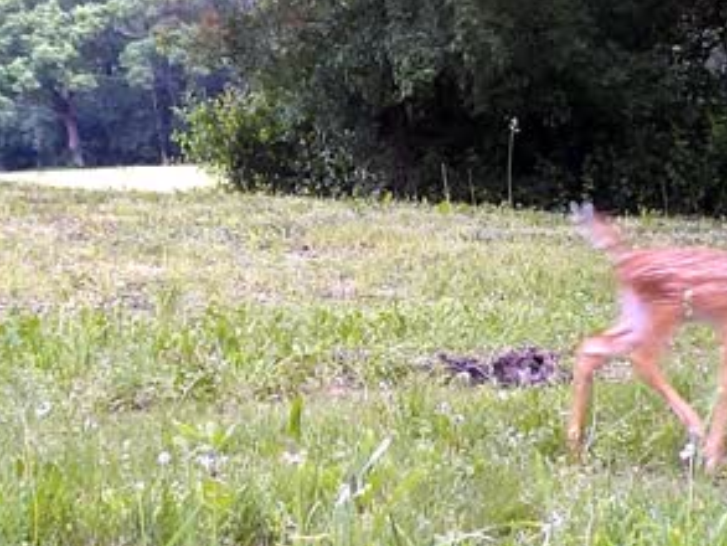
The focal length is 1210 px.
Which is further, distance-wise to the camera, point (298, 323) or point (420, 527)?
point (298, 323)

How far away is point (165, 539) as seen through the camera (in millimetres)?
2723

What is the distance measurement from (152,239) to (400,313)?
3199 mm

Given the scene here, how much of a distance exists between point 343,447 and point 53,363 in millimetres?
1584

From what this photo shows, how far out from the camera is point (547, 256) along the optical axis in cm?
707

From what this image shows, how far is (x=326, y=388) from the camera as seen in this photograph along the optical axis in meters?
4.39

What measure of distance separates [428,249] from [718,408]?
17.4ft

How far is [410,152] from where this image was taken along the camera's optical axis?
1564 centimetres

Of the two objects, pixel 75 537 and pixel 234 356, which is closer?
pixel 75 537

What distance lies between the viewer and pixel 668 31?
15008 millimetres

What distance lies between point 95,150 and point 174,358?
1126cm

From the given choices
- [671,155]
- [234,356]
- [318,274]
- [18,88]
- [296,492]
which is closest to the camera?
[296,492]

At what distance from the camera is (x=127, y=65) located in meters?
16.6

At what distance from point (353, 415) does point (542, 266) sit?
314cm

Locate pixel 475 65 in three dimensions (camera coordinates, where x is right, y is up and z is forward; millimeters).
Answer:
(1214, 2252, 13276)

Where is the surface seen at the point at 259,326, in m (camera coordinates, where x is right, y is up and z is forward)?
(-0.45, -0.23, 5.23)

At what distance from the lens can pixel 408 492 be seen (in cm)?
286

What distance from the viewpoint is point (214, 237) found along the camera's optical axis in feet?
28.1

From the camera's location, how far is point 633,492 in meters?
2.63

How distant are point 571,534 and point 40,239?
6110mm

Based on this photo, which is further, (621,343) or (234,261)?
(234,261)

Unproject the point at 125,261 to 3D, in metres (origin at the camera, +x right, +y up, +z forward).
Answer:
(-1.46, 0.07, 7.39)

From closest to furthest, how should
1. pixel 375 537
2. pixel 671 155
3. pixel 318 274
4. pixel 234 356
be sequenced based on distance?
pixel 375 537 < pixel 234 356 < pixel 318 274 < pixel 671 155
